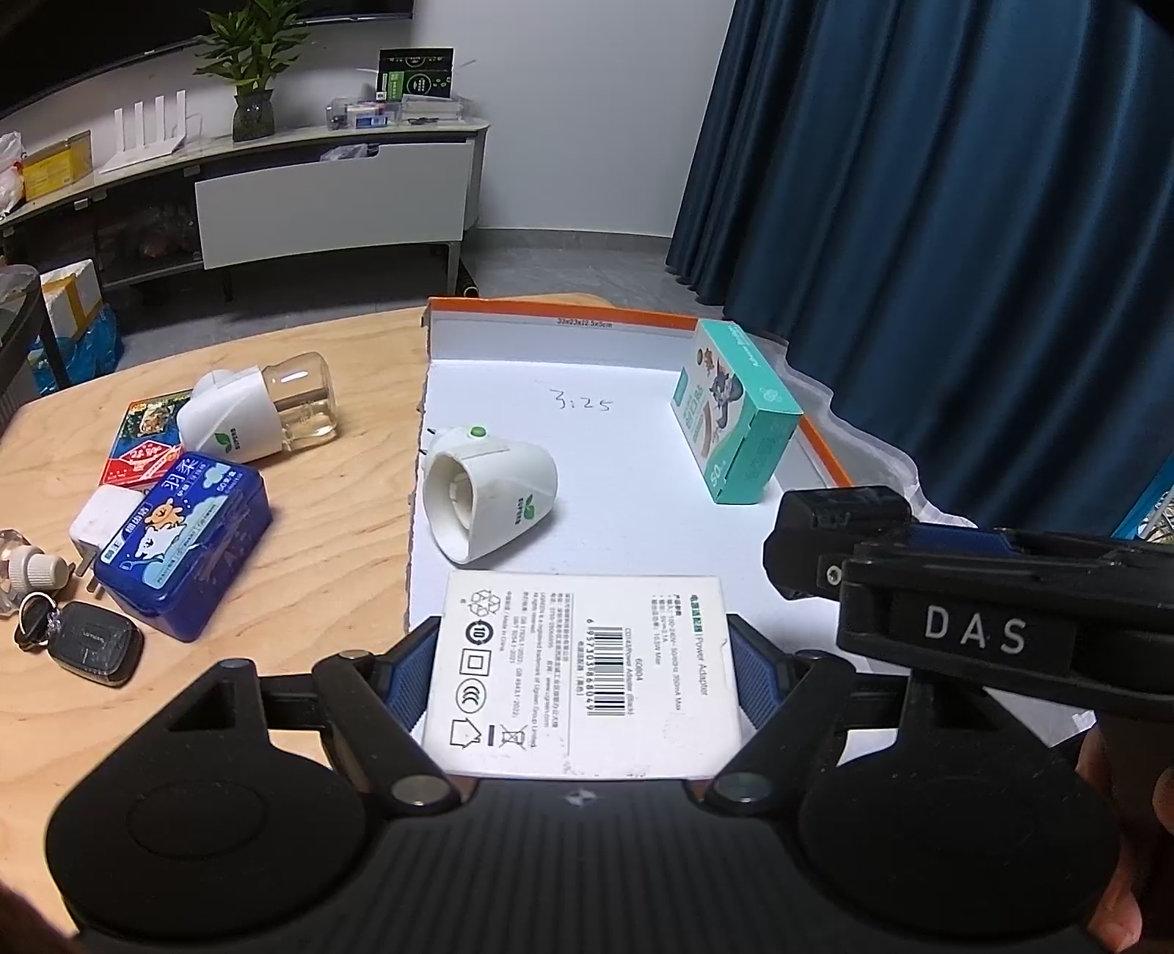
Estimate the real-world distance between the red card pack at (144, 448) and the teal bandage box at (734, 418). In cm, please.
approx 33.3 cm
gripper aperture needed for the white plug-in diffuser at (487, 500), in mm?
Roughly 63 mm.
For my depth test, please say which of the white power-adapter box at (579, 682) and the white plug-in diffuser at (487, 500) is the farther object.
The white plug-in diffuser is more distant.
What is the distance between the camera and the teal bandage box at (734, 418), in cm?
Roughly 28.0 cm from the viewpoint.
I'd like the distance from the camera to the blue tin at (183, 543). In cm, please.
The depth is 18.7 cm.
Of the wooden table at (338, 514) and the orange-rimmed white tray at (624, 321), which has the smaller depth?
The wooden table.
